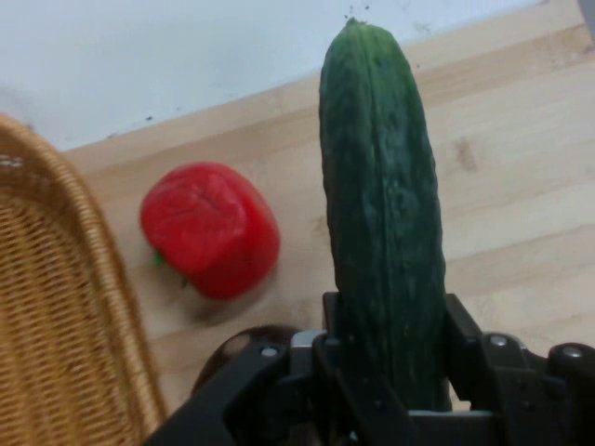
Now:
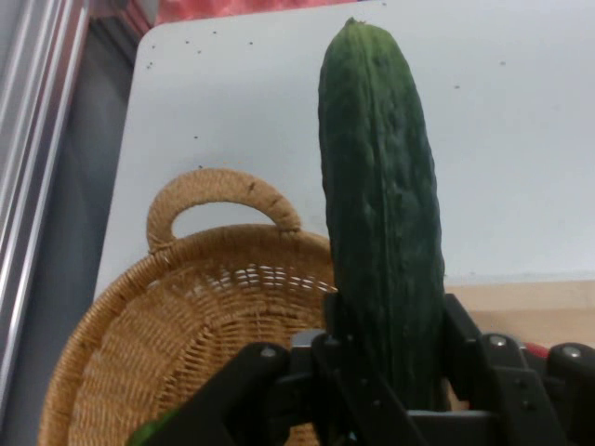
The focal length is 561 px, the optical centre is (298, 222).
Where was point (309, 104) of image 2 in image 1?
out of view
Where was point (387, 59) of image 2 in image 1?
moved
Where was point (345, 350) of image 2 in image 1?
on the gripper
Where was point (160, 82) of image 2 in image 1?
out of view
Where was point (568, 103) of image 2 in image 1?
out of view
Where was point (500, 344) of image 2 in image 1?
on the gripper
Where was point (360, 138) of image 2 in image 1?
moved
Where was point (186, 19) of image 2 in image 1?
out of view
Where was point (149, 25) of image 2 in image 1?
out of view
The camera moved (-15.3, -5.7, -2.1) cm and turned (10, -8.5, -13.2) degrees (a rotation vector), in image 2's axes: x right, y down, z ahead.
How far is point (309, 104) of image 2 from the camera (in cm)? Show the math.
Same point in image 1: out of view, so can't triangulate
Estimated depth ≈ 51.2 cm
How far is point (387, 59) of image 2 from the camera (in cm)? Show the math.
Same point in image 1: it moved, so can't triangulate
Estimated depth ≈ 15.5 cm
